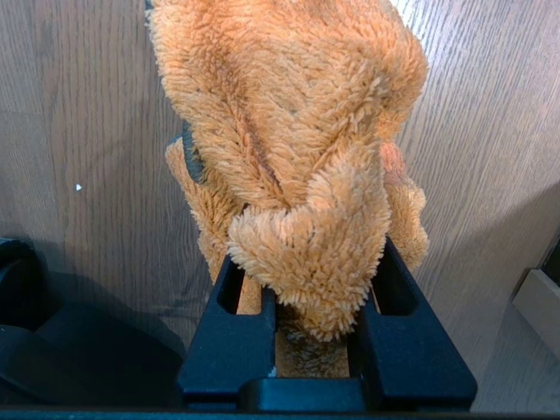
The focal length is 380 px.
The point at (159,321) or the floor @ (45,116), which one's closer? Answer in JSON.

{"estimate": "floor @ (45,116)"}

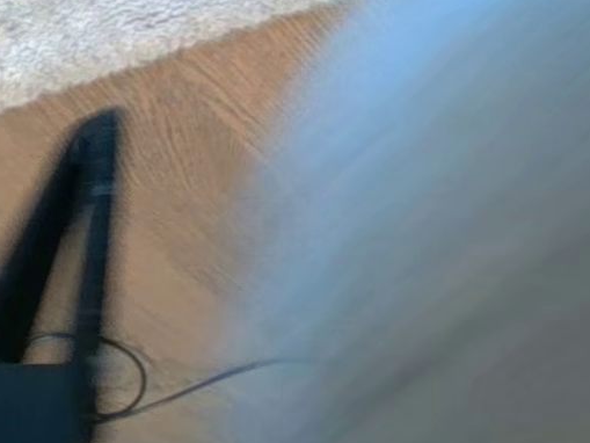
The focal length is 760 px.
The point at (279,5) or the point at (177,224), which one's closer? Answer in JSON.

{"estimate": "point at (279,5)"}

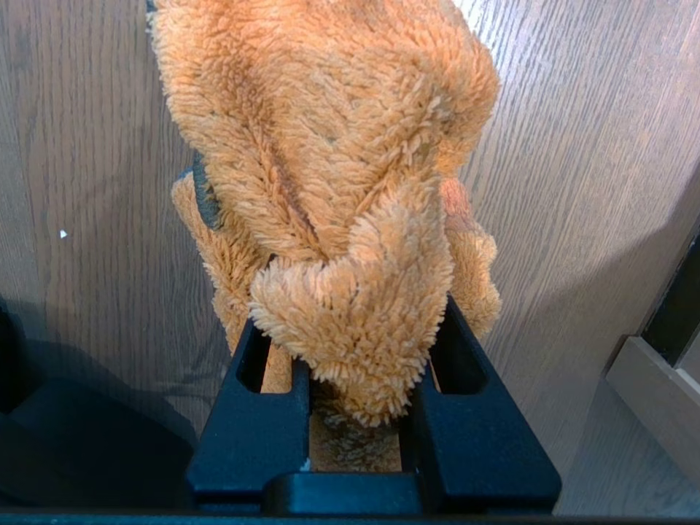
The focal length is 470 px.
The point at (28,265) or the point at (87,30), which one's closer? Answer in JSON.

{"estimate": "point at (87,30)"}

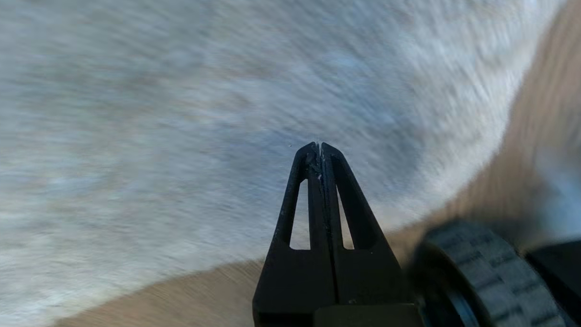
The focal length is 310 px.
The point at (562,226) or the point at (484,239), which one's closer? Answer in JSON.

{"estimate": "point at (484,239)"}

